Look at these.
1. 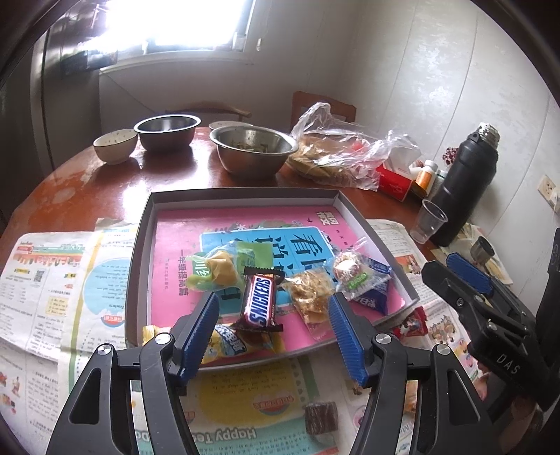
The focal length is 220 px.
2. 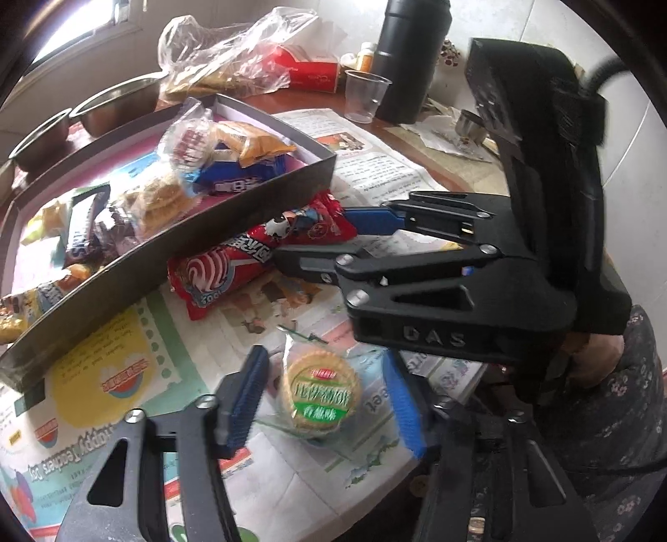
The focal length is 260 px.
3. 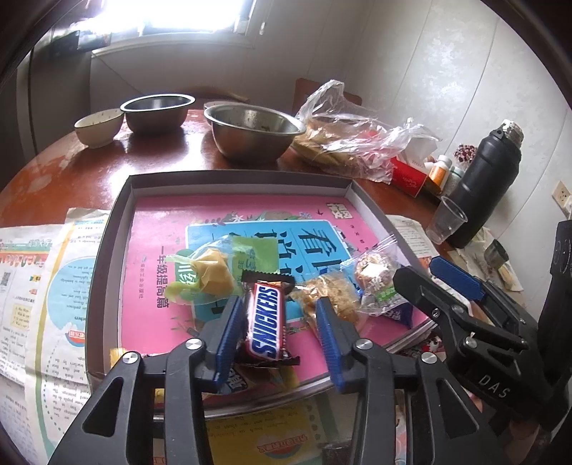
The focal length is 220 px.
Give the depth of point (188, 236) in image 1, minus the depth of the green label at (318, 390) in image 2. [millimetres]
159
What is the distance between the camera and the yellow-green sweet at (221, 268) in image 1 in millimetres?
195
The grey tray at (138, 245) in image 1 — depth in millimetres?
198
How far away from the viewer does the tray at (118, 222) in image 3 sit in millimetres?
164
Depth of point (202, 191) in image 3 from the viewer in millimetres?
239
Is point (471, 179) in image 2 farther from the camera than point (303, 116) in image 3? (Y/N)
N
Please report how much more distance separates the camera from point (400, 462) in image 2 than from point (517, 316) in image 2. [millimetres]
46
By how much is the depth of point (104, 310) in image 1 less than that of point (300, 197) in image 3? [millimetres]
124
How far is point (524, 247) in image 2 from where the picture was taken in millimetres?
80
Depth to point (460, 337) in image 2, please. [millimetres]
70
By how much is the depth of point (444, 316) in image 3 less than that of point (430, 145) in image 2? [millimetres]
232
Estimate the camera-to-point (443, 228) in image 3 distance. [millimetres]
319
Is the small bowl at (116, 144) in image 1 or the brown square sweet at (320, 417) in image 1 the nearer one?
brown square sweet
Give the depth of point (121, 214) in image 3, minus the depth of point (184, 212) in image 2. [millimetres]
33
